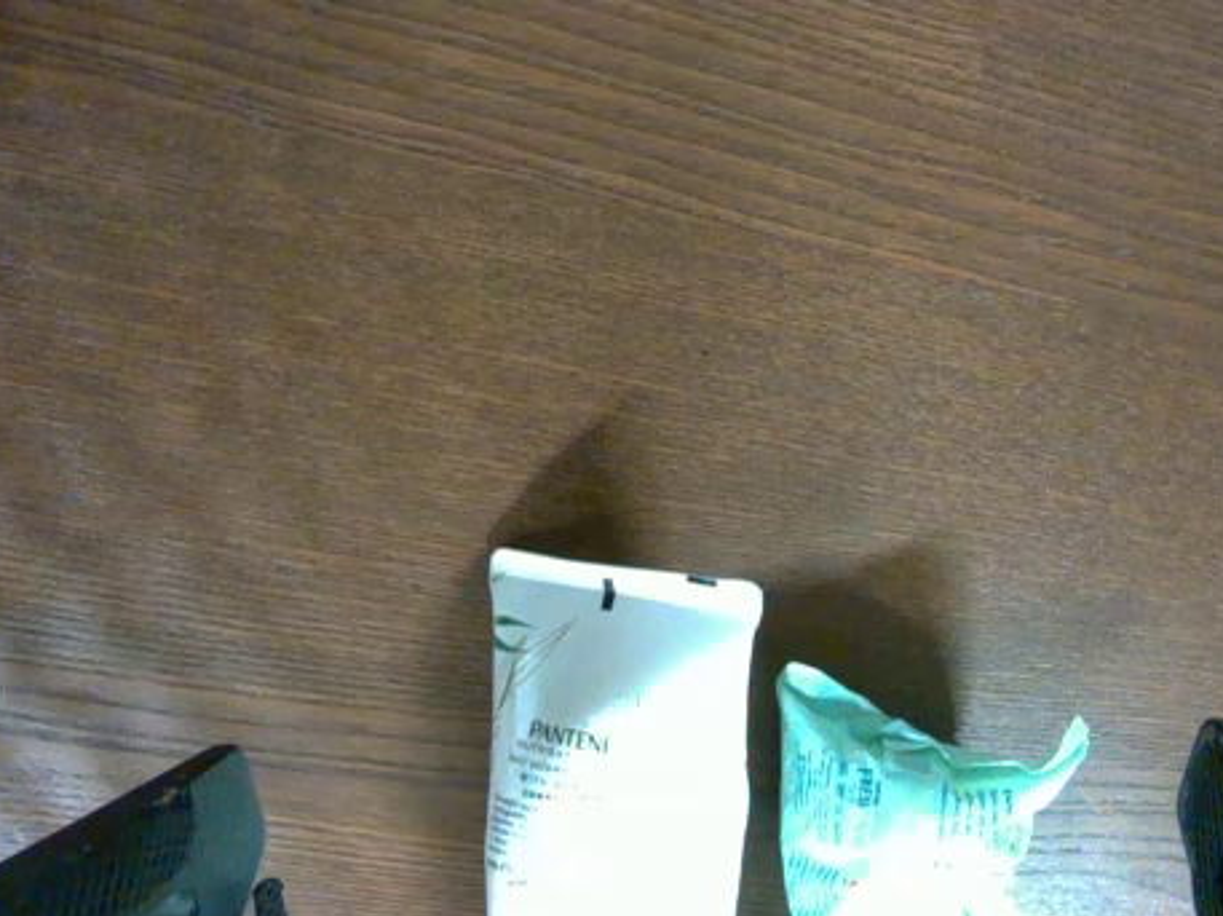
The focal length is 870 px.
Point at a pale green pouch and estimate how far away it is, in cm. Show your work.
Pixel: (908, 812)
Edge pixels: (782, 814), (1031, 814)
Span in pixels = 1031 − 782 = 249 px
Actual span ≈ 6.1 cm
Distance = focal length × actual span / span in pixels = 870 × 6.1 / 249 = 21.3 cm
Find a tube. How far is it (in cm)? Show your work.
Pixel: (624, 641)
Edge pixels: (492, 756), (744, 761)
Span in pixels = √((744 − 492)² + (761 − 756)²) = 252 px
Actual span ≈ 6.0 cm
Distance = focal length × actual span / span in pixels = 870 × 6.0 / 252 = 20.7 cm
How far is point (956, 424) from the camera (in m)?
0.240
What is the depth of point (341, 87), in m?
0.212
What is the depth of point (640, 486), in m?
0.232
